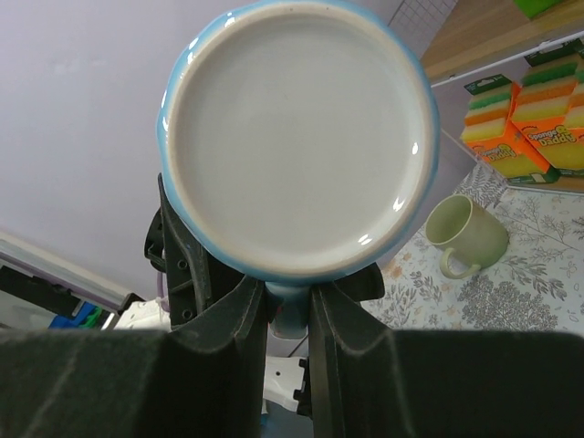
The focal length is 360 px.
distance from camera to the green mug: 0.493 metres
object width the green mug: 0.095 metres
